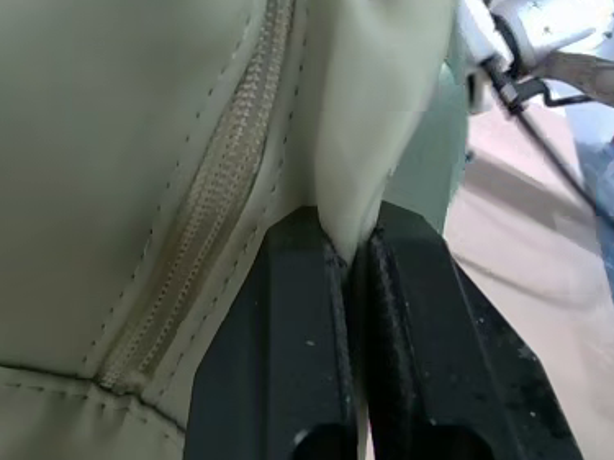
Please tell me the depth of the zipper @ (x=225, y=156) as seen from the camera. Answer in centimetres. 9.5 centimetres
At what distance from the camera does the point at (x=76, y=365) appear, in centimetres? 10.4 centimetres
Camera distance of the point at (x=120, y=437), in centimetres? 10.5 centimetres
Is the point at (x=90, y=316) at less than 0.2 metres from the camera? Yep
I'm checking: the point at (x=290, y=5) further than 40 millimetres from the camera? Yep
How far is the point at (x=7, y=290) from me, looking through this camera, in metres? 0.096 metres
